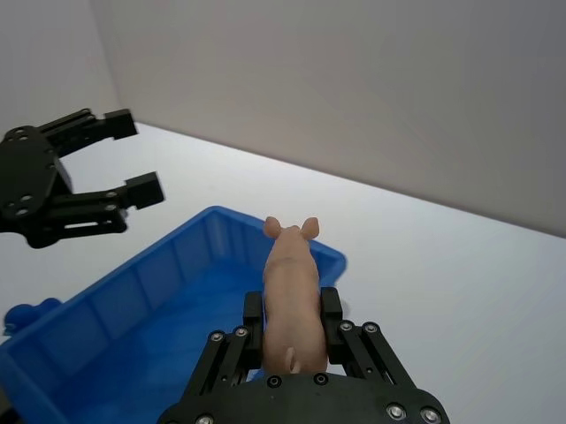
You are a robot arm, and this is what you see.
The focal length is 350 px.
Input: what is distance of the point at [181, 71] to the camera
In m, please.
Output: 0.711 metres
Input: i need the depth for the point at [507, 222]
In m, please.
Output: 0.484 metres
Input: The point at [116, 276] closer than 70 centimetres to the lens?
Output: Yes
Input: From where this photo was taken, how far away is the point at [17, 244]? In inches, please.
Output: 19.0 inches
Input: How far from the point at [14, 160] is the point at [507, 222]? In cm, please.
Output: 55.2 centimetres
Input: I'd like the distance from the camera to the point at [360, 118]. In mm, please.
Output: 537 millimetres
